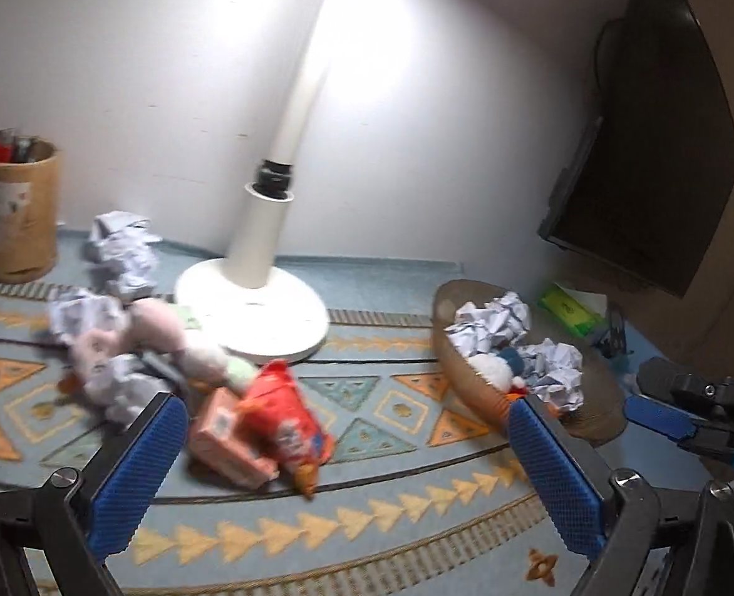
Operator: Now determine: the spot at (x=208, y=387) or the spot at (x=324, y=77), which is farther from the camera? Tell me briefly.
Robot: The spot at (x=324, y=77) is deeper.
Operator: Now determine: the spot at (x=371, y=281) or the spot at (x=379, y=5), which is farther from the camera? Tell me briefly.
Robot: The spot at (x=371, y=281) is deeper.
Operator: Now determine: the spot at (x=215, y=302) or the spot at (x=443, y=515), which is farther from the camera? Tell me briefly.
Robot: The spot at (x=215, y=302) is deeper.
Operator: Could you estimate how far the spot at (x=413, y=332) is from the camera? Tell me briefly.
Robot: That's 46.4 centimetres.
